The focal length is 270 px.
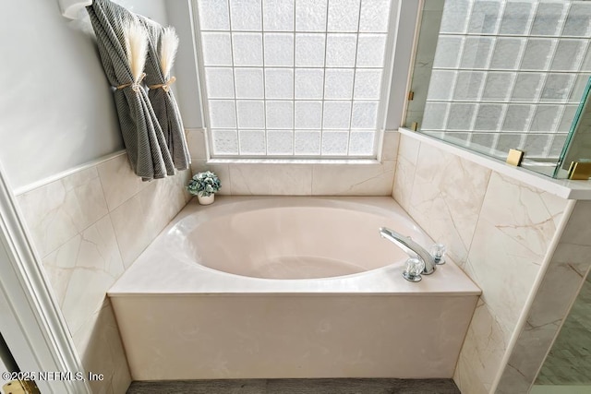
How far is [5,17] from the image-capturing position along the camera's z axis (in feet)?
2.13

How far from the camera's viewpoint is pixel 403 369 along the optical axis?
1191mm

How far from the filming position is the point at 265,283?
107cm

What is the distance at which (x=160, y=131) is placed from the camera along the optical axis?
1147 millimetres

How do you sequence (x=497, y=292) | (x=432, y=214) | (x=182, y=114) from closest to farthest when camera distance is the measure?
(x=497, y=292)
(x=432, y=214)
(x=182, y=114)

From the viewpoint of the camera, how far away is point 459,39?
4.61 ft

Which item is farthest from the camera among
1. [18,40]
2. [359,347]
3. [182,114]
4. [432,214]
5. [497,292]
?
[182,114]

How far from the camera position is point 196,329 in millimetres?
1080

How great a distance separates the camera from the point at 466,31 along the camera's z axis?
4.49 ft

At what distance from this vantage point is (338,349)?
1.14 m

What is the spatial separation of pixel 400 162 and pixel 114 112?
160 cm

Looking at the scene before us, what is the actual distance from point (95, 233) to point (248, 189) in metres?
1.04

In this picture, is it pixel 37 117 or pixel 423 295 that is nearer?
pixel 37 117

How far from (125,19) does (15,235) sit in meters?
0.81

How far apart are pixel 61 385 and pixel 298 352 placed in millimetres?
814

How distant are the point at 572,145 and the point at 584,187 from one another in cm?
15

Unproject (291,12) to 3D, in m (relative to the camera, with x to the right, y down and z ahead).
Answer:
(-0.02, -1.09, 1.57)

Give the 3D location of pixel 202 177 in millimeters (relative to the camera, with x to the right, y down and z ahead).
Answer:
(-607, -127, 1739)

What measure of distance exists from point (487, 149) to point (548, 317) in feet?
2.03

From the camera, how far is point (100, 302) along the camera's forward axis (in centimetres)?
98

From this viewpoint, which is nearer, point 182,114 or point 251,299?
point 251,299

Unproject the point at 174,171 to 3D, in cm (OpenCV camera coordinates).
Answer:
(-57, -12, 124)

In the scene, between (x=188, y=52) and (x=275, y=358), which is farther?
(x=188, y=52)
